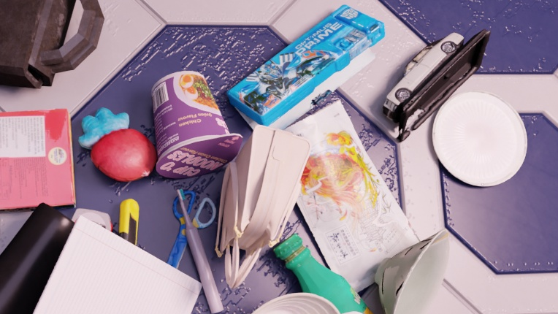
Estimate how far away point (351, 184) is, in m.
0.98
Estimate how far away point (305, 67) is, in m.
0.99
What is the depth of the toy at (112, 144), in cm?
98.1
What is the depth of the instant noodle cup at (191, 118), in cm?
96.7
